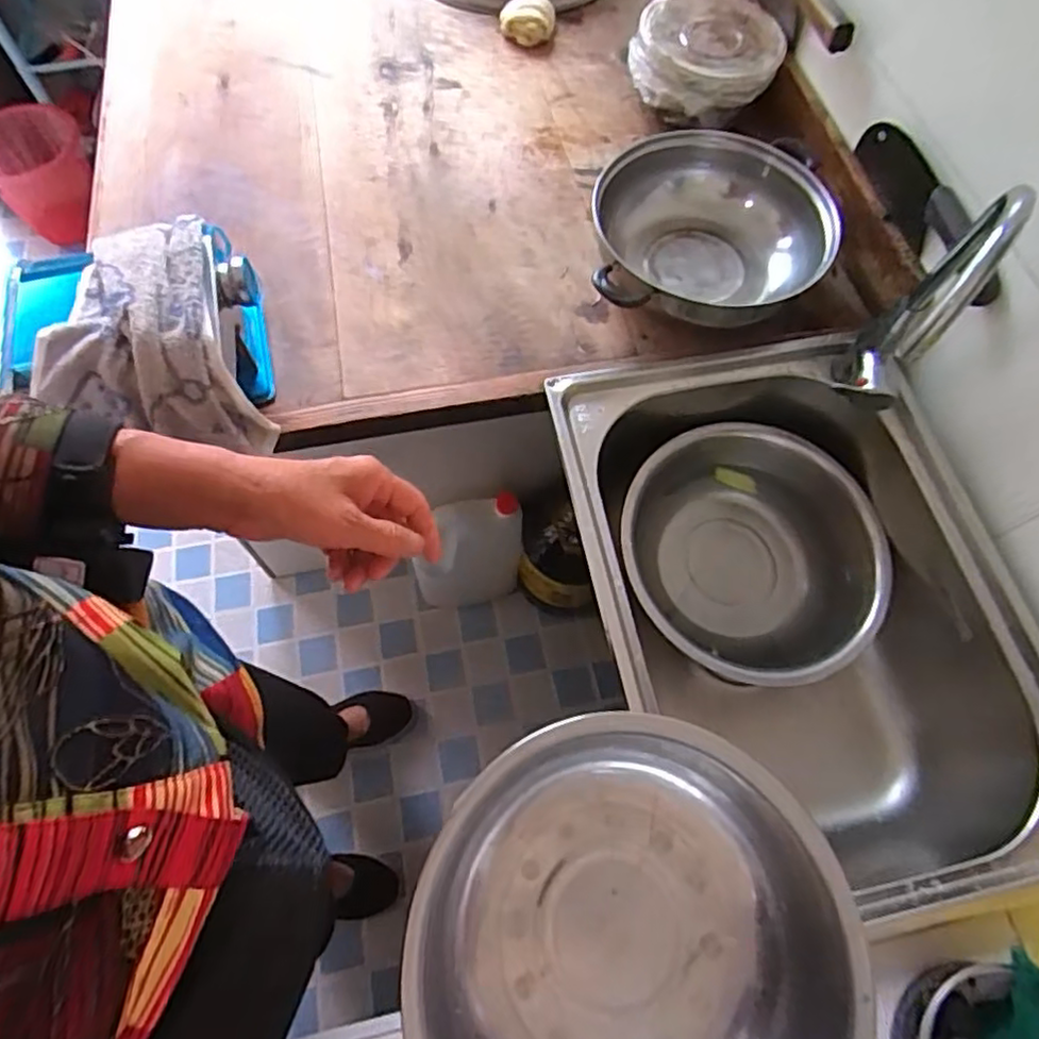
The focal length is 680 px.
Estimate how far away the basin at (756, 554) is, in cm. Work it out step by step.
Edges: (622, 554), (891, 554)
Actual size ~ 30.3 cm
Size in the image = 891 - 622 = 269 px
Depth = focal length * actual size / size in the image = 680 * 30.3 / 269 = 76.6 cm
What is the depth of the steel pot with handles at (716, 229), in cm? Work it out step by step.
Edges: (593, 226), (842, 226)
Actual size ~ 27.6 cm
Size in the image = 842 - 593 = 249 px
Depth = focal length * actual size / size in the image = 680 * 27.6 / 249 = 75.4 cm
